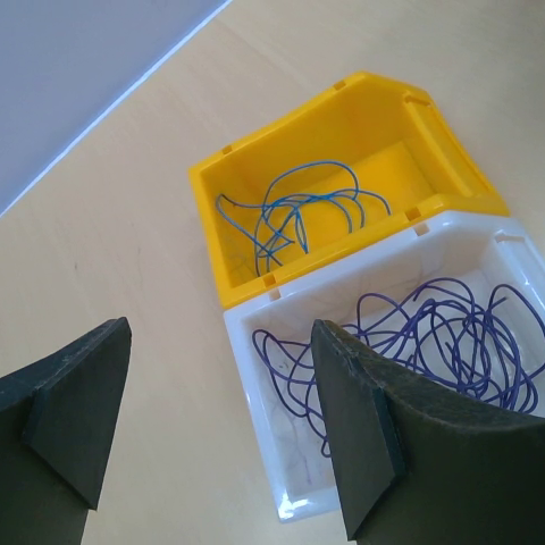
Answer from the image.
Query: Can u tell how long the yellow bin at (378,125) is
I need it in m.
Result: I'd put the yellow bin at (378,125) at 0.178 m.
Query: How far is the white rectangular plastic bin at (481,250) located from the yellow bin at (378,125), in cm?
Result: Just about 12.3 cm.
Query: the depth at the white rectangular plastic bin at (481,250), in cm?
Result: Roughly 26.4 cm from the viewpoint.
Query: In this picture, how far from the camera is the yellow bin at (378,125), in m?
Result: It's 0.328 m away.
